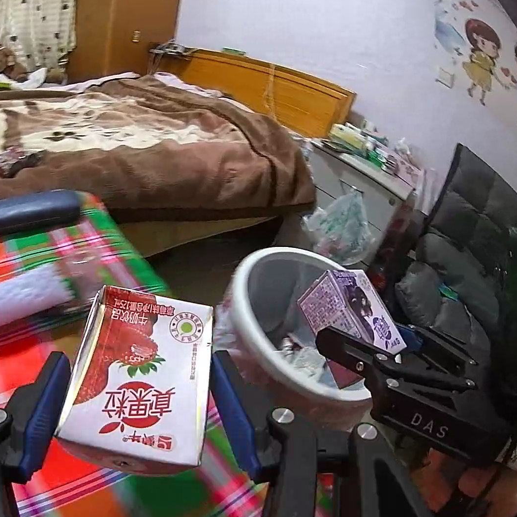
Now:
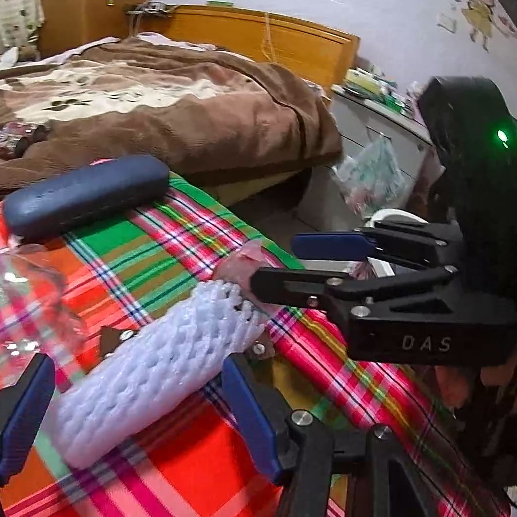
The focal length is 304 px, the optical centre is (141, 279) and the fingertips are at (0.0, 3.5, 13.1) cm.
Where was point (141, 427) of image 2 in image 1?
out of view
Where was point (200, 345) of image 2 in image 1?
[23, 291]
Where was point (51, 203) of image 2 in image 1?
[2, 214]
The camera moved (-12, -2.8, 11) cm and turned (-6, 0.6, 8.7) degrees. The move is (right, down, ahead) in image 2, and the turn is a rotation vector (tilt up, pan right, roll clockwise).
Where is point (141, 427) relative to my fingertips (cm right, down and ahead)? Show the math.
Same point in image 1: out of view, so can't triangulate
Estimated depth ≈ 11.3 cm
Right of the camera ≈ 0.0 cm
Down from the camera ≈ 6.0 cm
From the fingertips = (right, down, depth) - fingertips = (0.0, 6.0, 11.3) - (0.0, 3.5, 13.1) = (0.0, 2.5, -1.8) cm
Between the fingers? no
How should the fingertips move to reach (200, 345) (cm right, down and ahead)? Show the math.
Same point in image 1: (23, 291)
Lens distortion: small
Without the rotation = (23, 291) rotated by (6, -0.6, -8.7) degrees = (20, 277)
Parallax in x = 20 - 200 = -180 px
Pixels from centre = 20 - 141 = -121 px
Depth = (focal length × move right - pixels from centre × move ahead) / parallax = (304 × (-12) - (-121) × 11) / (-180) = (-3648 - (-1331)) / (-180) = -2317 / (-180) = 12.9 cm
Right of the camera = (x - centre x) × depth / focal length = (200 - 141) × 12.9 / 304 = 2.5 cm
Down from the camera = (y - centre y) × depth / focal length = (345 - 279) × 12.9 / 304 = 2.8 cm
From the fingertips = (right, down, depth) - fingertips = (2.5, 2.8, 12.9) - (0.0, 3.5, 13.1) = (2.5, -0.7, -0.2) cm
Between the fingers? maybe
